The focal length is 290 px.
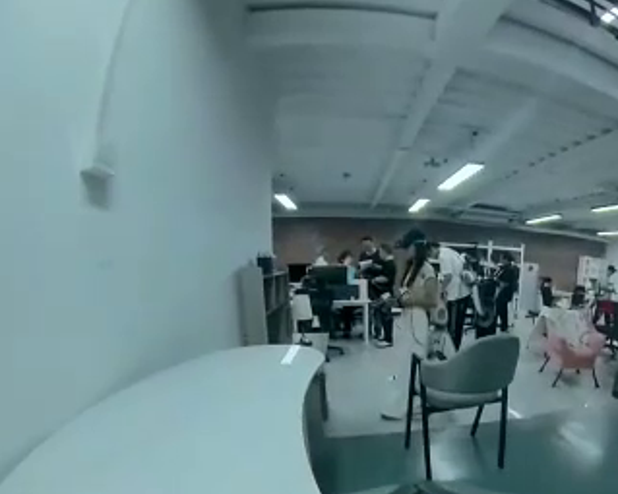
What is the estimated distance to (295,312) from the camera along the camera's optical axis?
2.21 meters

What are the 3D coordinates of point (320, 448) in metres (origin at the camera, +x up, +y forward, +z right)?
(-1.142, 1.461, -0.001)

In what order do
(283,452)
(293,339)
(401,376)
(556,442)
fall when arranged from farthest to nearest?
(401,376) > (293,339) > (556,442) > (283,452)

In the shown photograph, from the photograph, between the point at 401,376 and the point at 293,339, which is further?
the point at 401,376

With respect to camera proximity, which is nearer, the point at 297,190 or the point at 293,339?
the point at 293,339

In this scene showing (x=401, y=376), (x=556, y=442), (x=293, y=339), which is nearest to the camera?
(x=556, y=442)

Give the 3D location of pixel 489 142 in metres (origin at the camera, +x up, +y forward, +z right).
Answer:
(1.387, 3.140, 2.009)

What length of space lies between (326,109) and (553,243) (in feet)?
13.75

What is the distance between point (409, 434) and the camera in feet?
4.36

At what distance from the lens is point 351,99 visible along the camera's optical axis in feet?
9.19

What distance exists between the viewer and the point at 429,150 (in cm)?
368.7

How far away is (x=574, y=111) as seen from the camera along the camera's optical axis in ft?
6.81

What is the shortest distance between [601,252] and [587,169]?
186.5 centimetres

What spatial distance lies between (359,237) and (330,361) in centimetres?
228.4

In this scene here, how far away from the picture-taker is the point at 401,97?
2.65 metres

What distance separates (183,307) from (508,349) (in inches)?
51.94

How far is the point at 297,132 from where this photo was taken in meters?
3.55

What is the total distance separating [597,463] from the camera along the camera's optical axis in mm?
763

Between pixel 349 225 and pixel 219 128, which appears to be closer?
pixel 219 128

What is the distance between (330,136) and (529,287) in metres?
3.82

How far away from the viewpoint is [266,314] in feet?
5.97

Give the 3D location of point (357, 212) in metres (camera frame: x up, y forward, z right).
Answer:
(0.617, 5.203, 0.807)

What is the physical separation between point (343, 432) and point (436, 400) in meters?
1.14
